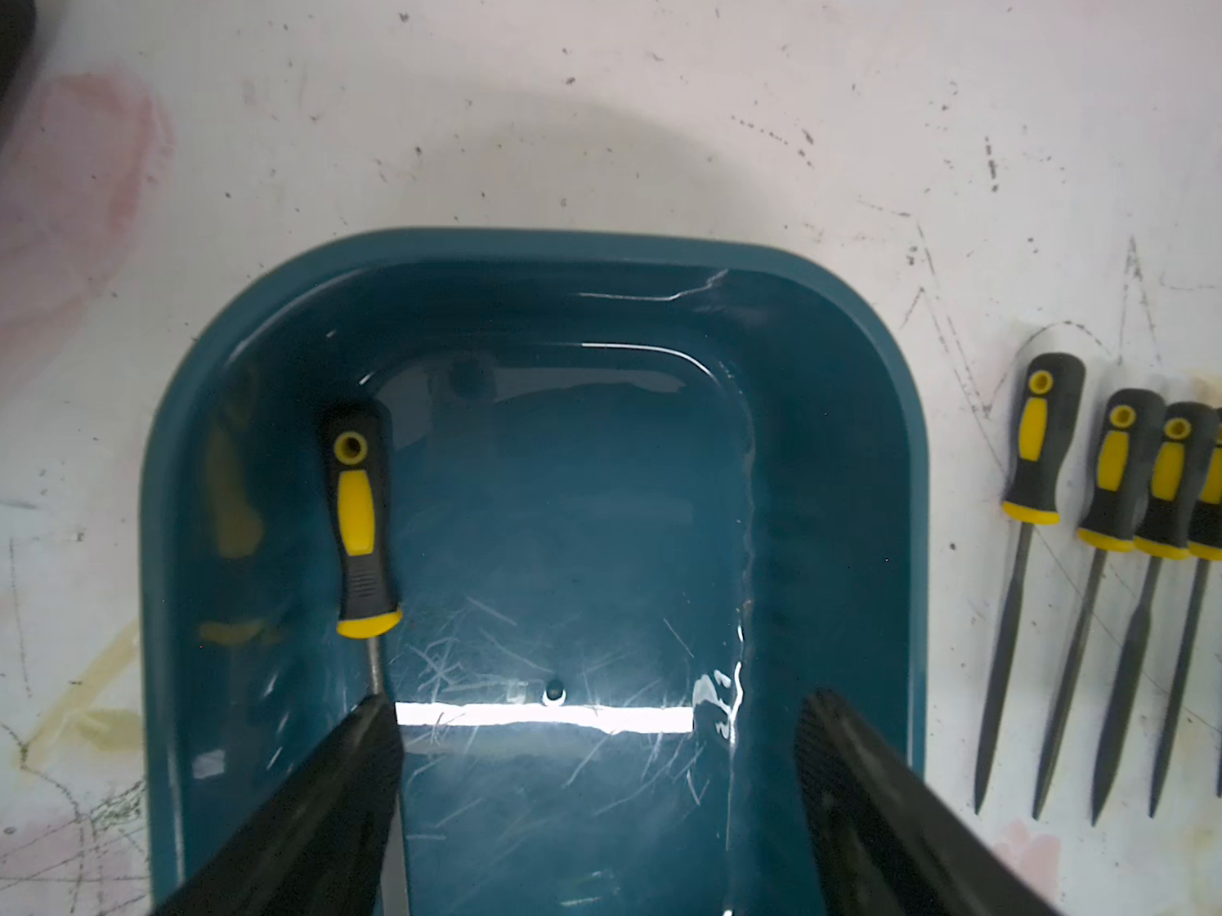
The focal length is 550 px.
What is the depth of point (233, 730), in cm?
11.8
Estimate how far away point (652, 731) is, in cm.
19.0
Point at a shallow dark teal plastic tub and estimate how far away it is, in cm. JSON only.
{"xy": [651, 403], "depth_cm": 18.2}
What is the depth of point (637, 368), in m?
0.180
